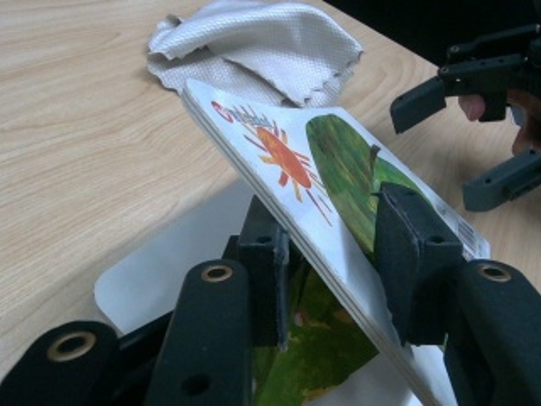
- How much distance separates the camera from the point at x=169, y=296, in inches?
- About 6.5 inches.
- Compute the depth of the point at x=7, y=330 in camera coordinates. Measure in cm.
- About 14.3 centimeters.
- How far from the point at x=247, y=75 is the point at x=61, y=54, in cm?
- About 12.8 centimeters.
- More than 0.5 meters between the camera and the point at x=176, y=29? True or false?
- False.
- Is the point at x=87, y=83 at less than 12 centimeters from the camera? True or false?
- False.
